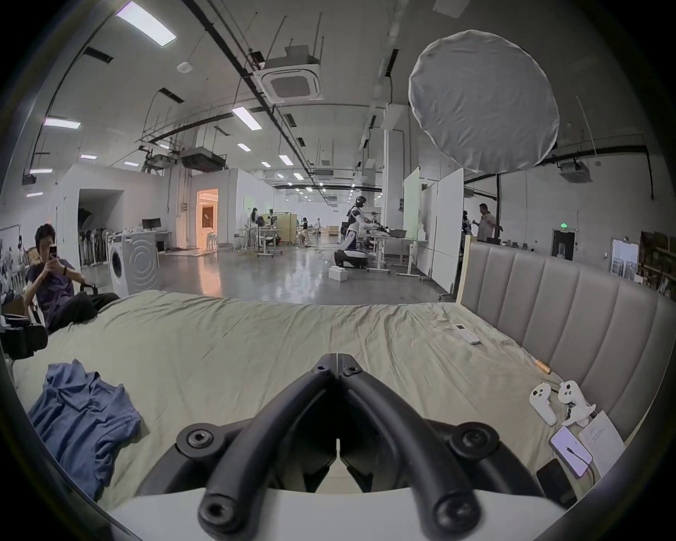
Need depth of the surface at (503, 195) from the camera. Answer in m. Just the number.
6.04
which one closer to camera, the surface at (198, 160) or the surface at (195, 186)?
surface at (198, 160)
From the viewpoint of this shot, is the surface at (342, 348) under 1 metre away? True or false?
True.
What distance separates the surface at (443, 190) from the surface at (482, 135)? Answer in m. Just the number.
2.36
